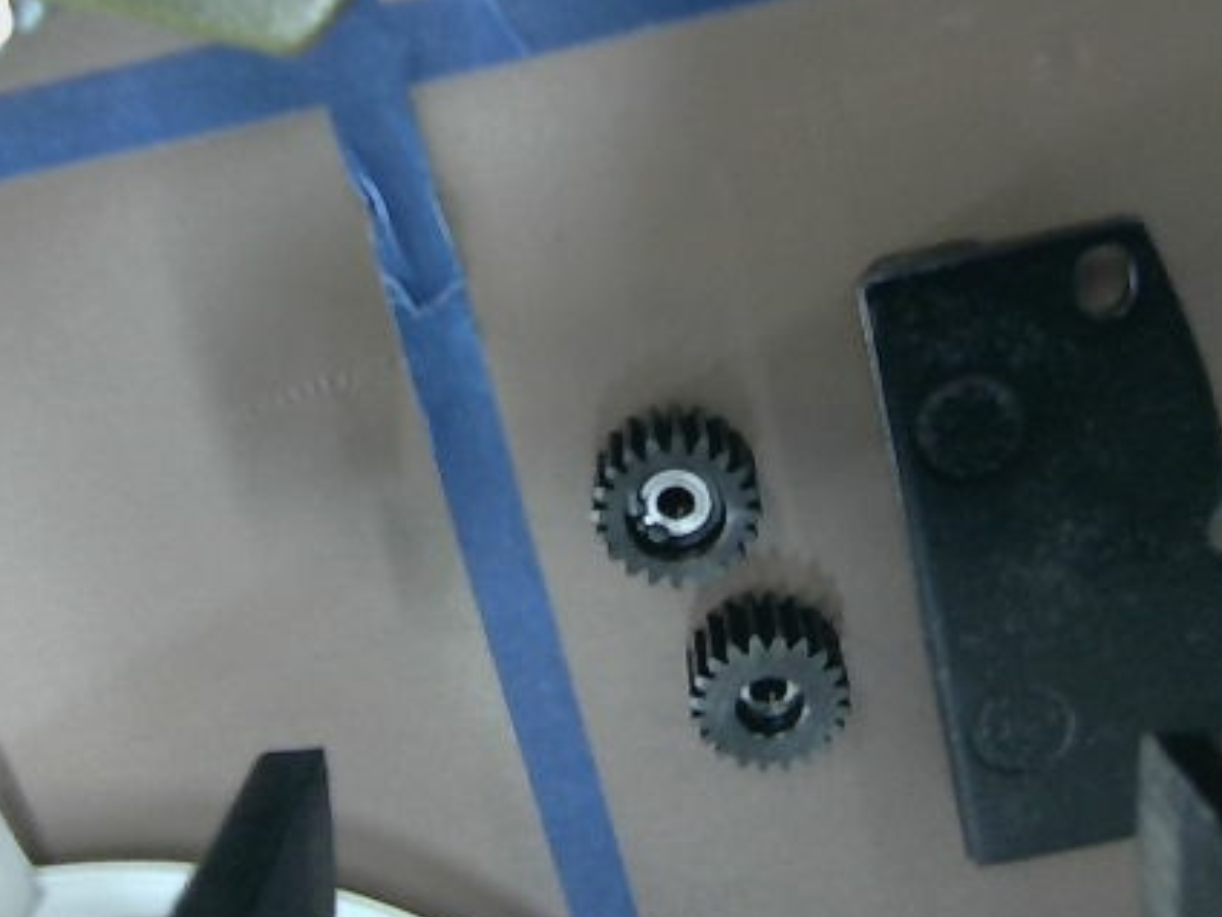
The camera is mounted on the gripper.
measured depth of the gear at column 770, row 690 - 7.2 in.
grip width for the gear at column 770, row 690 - 0.8 in.
